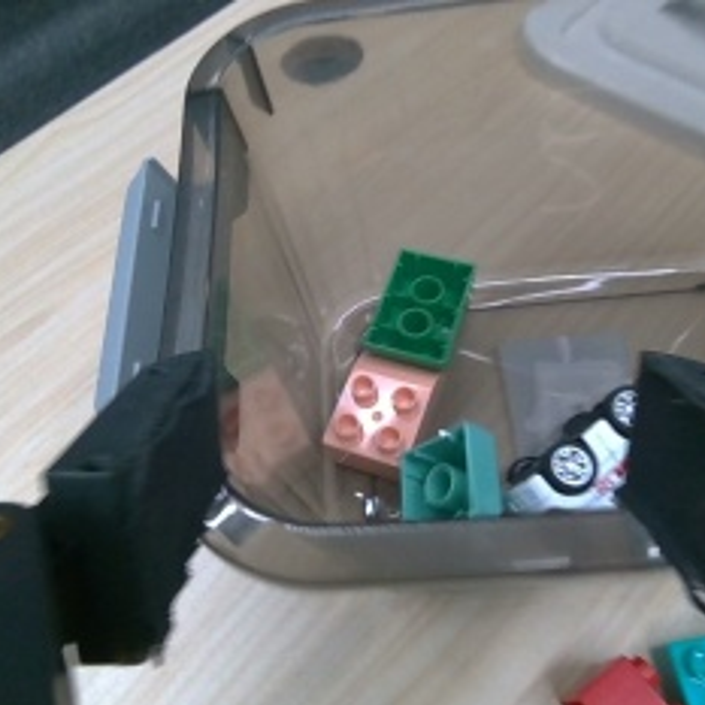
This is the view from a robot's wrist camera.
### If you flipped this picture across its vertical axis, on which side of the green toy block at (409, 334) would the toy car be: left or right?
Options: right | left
left

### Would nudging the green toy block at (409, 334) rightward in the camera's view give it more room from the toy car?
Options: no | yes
no

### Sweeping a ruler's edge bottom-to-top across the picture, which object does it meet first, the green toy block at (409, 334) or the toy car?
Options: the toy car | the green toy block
the toy car

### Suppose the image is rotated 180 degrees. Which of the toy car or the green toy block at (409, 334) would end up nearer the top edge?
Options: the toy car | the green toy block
the toy car

